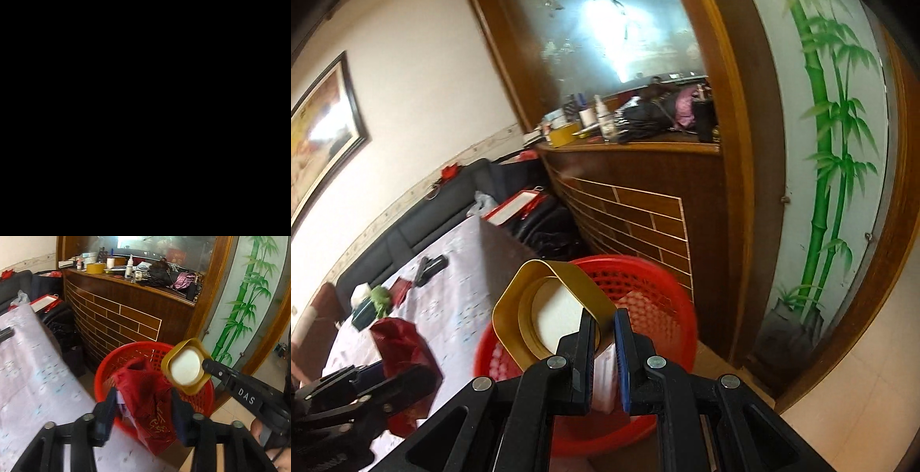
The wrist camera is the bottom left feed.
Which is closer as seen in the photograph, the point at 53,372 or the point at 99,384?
the point at 99,384

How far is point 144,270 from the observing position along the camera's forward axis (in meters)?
0.473

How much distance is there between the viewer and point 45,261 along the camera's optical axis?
0.979 metres

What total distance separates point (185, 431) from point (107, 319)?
2.272 feet

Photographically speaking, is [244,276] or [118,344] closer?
[244,276]

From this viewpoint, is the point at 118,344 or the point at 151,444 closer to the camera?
the point at 151,444

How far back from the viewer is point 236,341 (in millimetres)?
488

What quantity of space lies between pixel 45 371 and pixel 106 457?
8.01 inches

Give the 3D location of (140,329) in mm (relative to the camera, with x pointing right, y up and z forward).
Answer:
(-23, 106, 602)

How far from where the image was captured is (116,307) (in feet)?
1.972

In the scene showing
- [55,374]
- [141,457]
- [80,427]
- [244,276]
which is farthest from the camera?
[244,276]

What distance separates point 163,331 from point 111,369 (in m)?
0.350

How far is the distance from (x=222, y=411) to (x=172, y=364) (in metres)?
1.179

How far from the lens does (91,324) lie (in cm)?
79.8

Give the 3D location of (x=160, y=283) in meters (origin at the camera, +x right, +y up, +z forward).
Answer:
(0.057, 0.260, 0.453)

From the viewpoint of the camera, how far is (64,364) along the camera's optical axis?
262 millimetres

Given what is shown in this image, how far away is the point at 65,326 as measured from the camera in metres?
0.877

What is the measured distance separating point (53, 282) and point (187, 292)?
1.145 meters

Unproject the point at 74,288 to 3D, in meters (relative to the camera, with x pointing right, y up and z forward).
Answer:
(-0.497, 0.462, 0.784)

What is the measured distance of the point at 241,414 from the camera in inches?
39.54

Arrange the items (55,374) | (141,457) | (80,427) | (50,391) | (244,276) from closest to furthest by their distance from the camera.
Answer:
(80,427) → (141,457) → (50,391) → (55,374) → (244,276)

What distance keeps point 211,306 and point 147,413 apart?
406 millimetres

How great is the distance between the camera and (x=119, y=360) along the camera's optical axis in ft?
0.870
